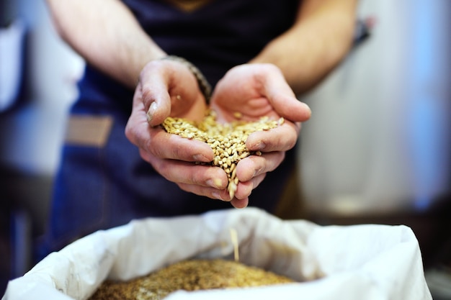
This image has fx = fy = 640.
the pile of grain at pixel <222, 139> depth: 0.537 meters
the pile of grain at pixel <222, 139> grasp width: 0.085 meters
